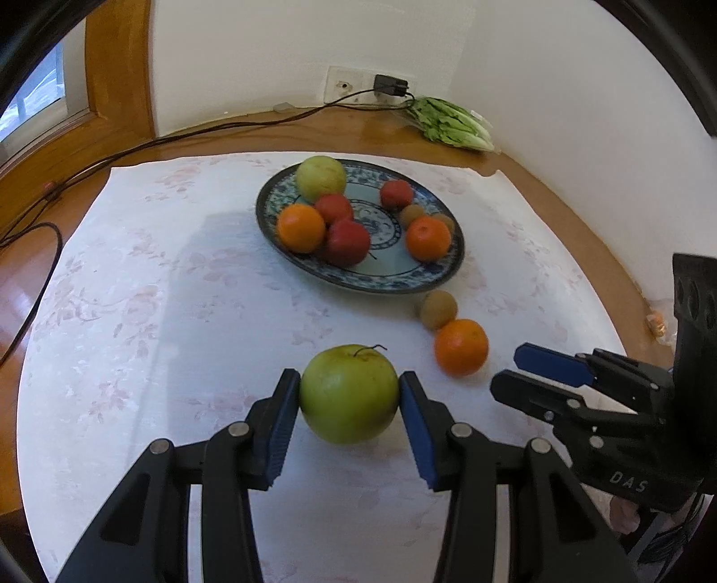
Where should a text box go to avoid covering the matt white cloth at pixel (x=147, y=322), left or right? right
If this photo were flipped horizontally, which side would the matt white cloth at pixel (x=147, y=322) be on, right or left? right
